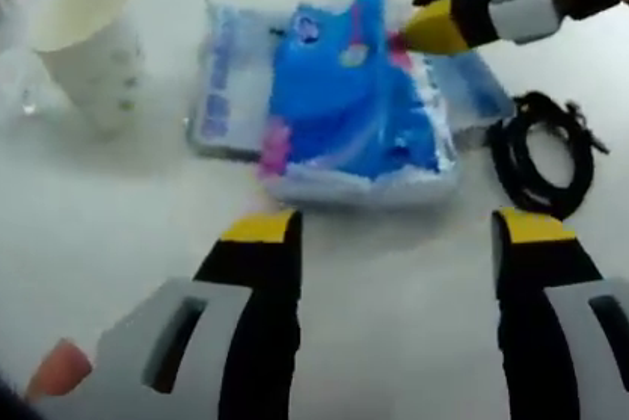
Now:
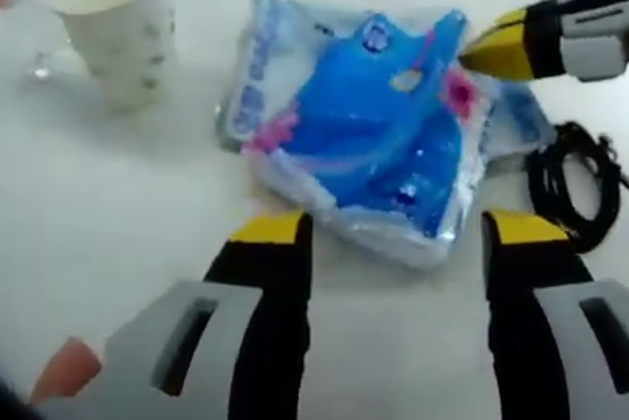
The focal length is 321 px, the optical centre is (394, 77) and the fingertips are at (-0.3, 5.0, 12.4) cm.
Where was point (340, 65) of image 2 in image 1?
[290, 60]
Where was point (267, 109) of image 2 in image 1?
[232, 114]
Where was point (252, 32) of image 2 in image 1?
[210, 46]
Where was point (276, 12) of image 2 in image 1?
[231, 23]
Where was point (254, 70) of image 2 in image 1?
[215, 80]
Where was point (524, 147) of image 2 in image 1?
[483, 121]
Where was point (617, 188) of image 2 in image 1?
[590, 152]
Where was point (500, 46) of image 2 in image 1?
[429, 21]
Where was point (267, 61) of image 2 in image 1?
[228, 69]
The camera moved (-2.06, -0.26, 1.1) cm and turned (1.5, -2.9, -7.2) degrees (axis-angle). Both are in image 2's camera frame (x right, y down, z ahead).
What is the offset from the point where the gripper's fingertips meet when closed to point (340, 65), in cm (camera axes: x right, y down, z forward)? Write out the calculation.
Match in image 1: (290, 60)
Lens distortion: too large to triangulate
Depth by eye ≈ 16.3 cm
Right of the camera = (x - centre x) · depth / focal length = (340 - 394) · 16.3 / 321 = -2.7 cm
Down from the camera = (y - centre y) · depth / focal length = (65 - 77) · 16.3 / 321 = -0.6 cm
Offset = (right, down, depth) - fingertips = (-2.7, -0.6, 16.3) - (-0.3, 5.0, 12.4) = (-2.4, -5.6, 3.9) cm
Between the fingers? no
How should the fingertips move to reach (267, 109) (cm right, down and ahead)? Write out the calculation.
Match in image 1: (232, 114)
Lens distortion: too large to triangulate
Depth by eye ≈ 16.2 cm
Right of the camera ≈ -6.8 cm
Down from the camera ≈ 1.7 cm
Offset = (right, down, depth) - fingertips = (-6.8, 1.7, 16.2) - (-0.3, 5.0, 12.4) = (-6.5, -3.3, 3.8) cm
Between the fingers? no
